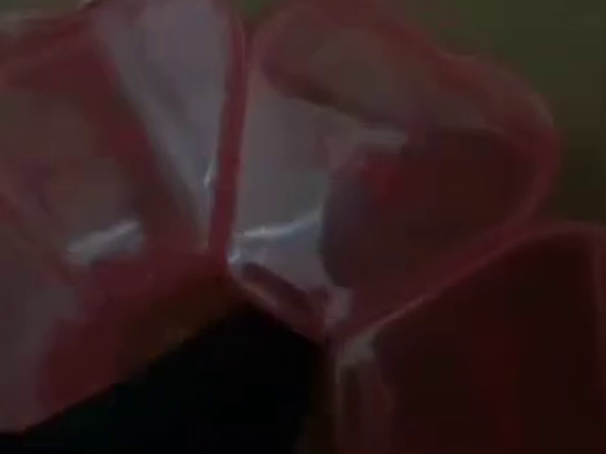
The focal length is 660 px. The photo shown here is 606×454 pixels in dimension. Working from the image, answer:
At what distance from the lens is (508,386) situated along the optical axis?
3.56 inches

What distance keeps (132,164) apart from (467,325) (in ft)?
0.200

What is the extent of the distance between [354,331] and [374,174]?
2.4 cm

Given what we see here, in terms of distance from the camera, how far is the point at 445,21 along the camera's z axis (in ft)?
0.364

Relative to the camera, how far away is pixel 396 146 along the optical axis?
0.101 metres

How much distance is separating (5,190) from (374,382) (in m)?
0.072

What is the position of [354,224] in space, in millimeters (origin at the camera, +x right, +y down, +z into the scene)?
(8, 0, 101)

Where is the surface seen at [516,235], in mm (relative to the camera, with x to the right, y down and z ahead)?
(31, 1, 93)

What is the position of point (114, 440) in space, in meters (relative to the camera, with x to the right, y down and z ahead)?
(-0.016, 0.018, 0.061)

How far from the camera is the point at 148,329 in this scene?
0.356 feet

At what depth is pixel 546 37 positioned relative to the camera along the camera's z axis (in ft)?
0.348

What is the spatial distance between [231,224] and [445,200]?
0.034m

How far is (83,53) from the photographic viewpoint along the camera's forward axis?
12.0 cm

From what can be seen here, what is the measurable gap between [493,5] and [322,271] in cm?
5.5

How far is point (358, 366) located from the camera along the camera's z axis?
0.315ft

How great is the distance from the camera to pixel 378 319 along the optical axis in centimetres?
9.6

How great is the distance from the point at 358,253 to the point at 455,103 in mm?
28

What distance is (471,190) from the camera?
9.8cm

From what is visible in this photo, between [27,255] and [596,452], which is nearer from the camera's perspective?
[596,452]
